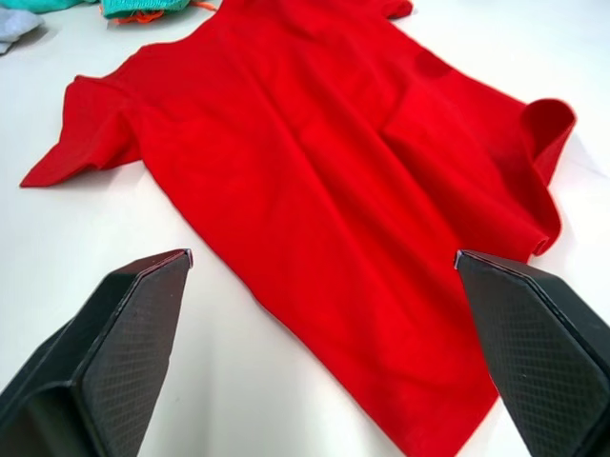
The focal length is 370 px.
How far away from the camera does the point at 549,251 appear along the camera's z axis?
0.203m

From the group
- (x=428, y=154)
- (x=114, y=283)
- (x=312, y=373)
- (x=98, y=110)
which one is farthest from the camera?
(x=98, y=110)

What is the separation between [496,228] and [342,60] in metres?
0.238

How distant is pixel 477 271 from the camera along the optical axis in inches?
3.61

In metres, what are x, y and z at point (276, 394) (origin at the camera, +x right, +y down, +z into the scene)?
(-0.013, 0.078, 0.171)

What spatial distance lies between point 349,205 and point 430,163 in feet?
0.205

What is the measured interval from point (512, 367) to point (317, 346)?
0.385 ft

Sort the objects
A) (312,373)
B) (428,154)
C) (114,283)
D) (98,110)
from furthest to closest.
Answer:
(98,110) > (428,154) > (312,373) > (114,283)

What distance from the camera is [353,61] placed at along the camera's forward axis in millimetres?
361

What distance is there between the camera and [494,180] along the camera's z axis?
24.1cm

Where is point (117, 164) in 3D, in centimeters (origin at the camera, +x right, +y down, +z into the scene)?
(-14.8, -4.9, 29.3)

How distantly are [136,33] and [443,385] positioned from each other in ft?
1.625

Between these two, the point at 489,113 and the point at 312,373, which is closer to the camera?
the point at 312,373

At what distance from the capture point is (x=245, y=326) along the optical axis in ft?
0.640

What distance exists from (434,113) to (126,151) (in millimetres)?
246

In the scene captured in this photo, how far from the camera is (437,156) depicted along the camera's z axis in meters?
0.256

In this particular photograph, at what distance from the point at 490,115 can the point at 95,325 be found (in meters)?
0.301

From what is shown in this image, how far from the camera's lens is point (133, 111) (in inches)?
12.86

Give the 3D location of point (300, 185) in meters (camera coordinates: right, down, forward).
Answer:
(-0.003, -0.028, 0.254)

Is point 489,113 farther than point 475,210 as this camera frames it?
Yes

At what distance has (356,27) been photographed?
403 millimetres

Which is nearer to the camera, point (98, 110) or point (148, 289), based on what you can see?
point (148, 289)

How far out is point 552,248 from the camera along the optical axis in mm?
204
